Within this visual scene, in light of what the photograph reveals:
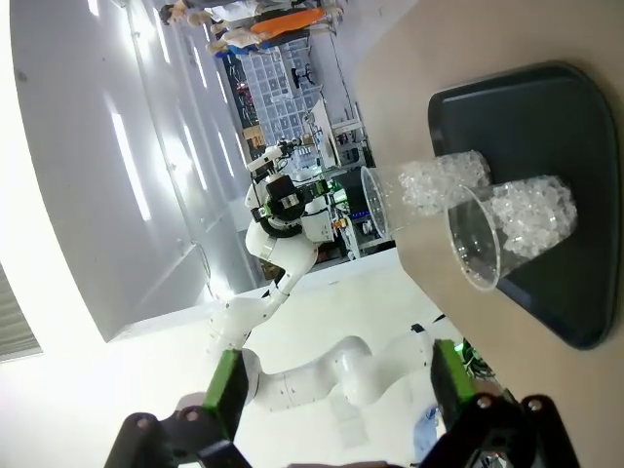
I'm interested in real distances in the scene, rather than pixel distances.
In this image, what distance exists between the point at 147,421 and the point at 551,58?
0.373 m

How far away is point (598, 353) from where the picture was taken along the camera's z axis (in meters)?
0.273

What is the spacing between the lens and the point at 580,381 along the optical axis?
12.33 inches

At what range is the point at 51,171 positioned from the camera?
202.0 cm

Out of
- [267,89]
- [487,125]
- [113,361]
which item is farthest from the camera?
[267,89]

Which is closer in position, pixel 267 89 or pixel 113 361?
pixel 113 361

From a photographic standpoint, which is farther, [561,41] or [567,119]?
[567,119]

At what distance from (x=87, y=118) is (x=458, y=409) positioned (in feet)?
10.843

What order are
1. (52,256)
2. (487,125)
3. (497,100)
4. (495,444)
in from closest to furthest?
(495,444) < (497,100) < (487,125) < (52,256)

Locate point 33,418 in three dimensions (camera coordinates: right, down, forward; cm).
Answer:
(-168.0, 107.2, 153.5)

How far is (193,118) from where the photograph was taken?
4884mm

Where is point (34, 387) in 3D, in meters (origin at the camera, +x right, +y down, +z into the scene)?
(-1.581, 0.830, 1.522)

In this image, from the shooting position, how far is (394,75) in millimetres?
707

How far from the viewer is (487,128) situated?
0.405 m

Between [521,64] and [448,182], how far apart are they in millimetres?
159

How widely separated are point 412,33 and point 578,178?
1.333ft

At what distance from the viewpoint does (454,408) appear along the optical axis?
0.099 meters

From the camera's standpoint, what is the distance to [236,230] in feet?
18.032

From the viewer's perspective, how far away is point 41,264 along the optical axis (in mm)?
1815

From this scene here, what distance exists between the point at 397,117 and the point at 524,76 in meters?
0.519

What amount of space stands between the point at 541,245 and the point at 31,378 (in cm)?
231.9

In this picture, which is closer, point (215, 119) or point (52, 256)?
point (52, 256)

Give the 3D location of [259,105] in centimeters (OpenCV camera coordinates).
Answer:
(-69.5, -214.1, 514.3)
